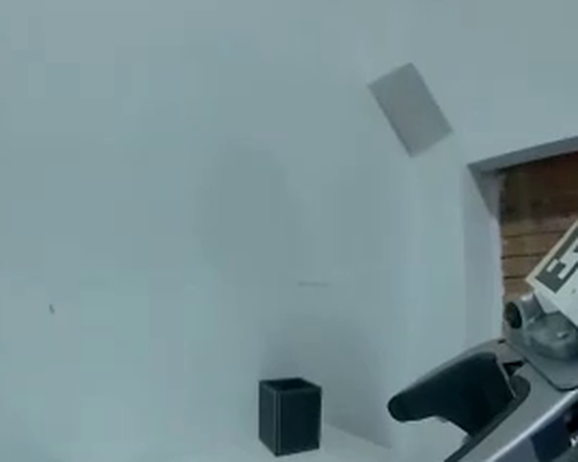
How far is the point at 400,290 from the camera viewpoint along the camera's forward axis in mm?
849

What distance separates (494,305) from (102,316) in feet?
3.36

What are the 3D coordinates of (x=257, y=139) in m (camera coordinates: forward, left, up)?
(0.696, 0.063, 0.190)

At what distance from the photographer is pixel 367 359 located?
0.73 meters

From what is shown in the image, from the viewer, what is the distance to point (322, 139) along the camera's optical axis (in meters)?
0.80

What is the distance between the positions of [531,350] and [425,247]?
789 millimetres

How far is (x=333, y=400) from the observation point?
64.9 centimetres

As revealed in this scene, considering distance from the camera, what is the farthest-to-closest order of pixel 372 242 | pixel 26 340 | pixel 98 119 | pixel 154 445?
pixel 372 242, pixel 98 119, pixel 154 445, pixel 26 340

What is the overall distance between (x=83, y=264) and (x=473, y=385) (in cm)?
52.2

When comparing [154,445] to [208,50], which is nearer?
[154,445]

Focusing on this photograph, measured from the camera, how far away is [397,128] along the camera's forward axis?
100.5 centimetres

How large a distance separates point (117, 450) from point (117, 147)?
49.8 cm

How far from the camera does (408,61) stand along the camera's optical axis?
0.87 metres

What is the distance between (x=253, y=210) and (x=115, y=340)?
13.61 inches

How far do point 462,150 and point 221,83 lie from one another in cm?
66.0

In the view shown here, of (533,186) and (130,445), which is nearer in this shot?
(130,445)

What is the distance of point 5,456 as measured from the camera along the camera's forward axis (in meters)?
0.31

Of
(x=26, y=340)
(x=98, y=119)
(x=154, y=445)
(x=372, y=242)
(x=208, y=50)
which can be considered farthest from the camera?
(x=372, y=242)

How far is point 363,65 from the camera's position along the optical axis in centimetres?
97.9

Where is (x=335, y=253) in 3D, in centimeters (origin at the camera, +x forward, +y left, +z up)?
(74.3, -10.5, -4.9)

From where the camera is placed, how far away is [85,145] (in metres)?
0.50

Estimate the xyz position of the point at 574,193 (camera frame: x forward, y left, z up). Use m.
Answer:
(0.797, -0.808, 0.164)

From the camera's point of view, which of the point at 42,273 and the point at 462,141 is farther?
the point at 462,141
